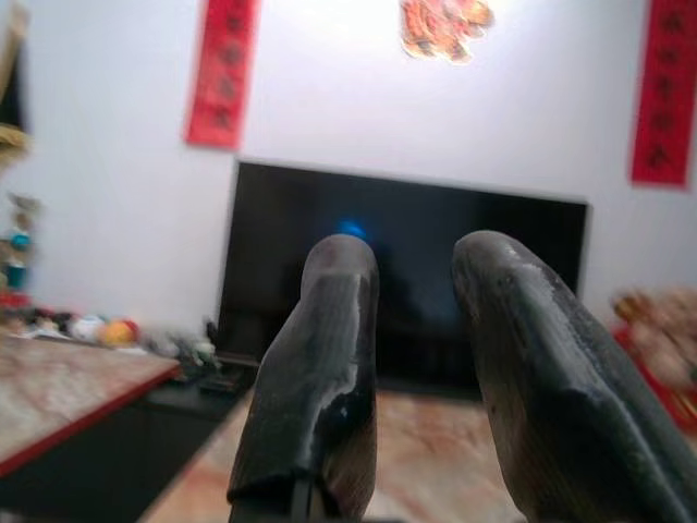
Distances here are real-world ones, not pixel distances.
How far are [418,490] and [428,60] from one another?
3.684 feet

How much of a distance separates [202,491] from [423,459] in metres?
0.285

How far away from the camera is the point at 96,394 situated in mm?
685

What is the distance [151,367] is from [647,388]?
2.978 ft

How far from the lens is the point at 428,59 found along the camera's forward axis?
4.089 ft

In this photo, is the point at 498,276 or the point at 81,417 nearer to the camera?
the point at 498,276

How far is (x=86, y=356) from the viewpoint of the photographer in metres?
0.858

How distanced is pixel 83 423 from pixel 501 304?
708 millimetres

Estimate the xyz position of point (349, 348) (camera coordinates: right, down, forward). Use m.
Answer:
(0.000, 0.013, 0.061)

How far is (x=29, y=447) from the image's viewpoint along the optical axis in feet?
1.725

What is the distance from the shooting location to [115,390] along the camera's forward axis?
72.7cm

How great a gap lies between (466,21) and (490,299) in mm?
1379

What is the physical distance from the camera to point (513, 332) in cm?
6.8

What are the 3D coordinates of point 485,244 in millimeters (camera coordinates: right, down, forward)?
(27, -2, 87)

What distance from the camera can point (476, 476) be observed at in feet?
1.786

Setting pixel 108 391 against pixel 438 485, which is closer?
pixel 438 485

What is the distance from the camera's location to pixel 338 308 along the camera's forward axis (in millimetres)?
67

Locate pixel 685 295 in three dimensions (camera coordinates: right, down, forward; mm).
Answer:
(891, 107, 1157)

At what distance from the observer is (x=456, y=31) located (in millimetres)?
1242

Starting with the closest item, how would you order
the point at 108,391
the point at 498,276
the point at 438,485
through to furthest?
the point at 498,276, the point at 438,485, the point at 108,391

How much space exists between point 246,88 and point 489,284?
1.338 meters

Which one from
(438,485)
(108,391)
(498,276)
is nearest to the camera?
(498,276)
